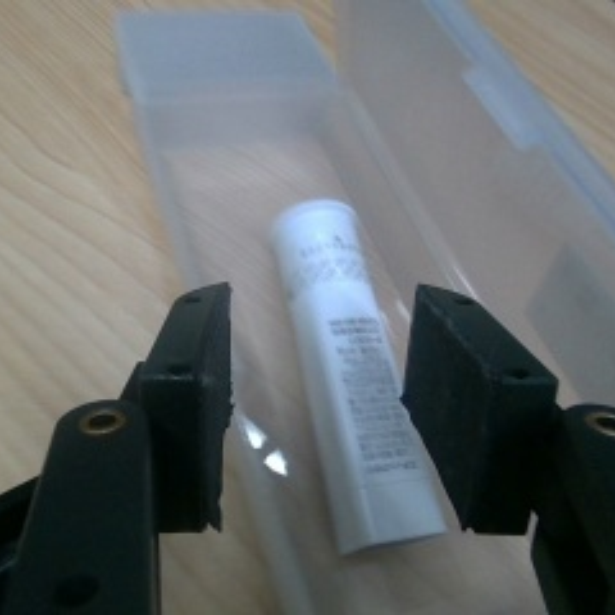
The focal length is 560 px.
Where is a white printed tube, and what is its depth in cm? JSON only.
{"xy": [385, 506], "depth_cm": 12.6}
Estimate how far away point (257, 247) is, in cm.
17.7
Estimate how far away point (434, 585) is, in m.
0.132
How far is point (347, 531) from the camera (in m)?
0.128
